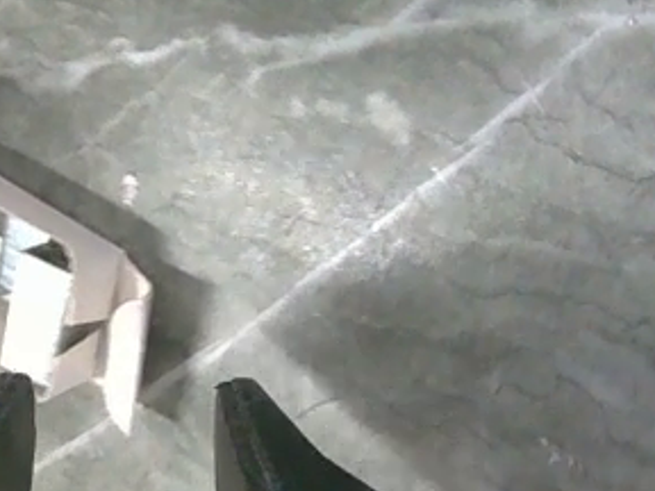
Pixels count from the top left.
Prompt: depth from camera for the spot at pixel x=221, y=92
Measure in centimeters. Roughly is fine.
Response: 16

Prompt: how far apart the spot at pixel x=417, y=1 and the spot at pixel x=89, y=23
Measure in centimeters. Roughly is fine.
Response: 7

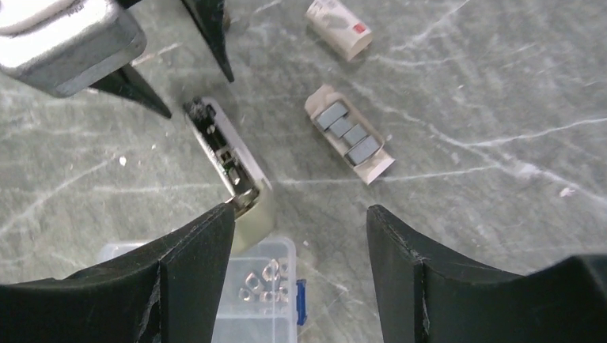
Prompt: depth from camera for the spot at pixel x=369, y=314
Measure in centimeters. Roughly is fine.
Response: 25

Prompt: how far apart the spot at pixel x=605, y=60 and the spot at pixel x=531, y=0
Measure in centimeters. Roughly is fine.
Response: 8

